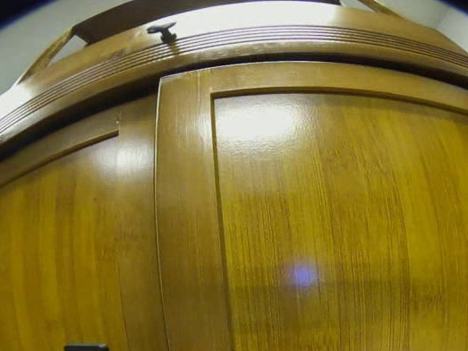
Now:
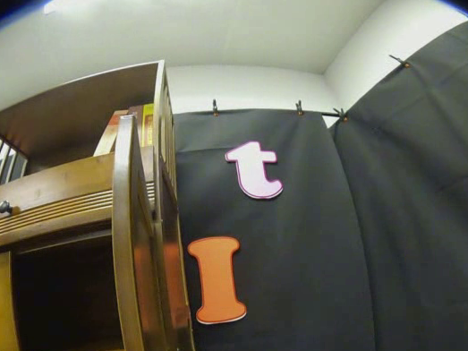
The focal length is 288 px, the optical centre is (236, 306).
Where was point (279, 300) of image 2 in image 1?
hidden
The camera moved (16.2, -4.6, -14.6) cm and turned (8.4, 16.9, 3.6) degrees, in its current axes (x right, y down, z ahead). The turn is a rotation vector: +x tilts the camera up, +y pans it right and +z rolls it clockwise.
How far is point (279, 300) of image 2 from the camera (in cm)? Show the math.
Same point in image 1: hidden, so can't triangulate
Depth by eye ≈ 93.4 cm
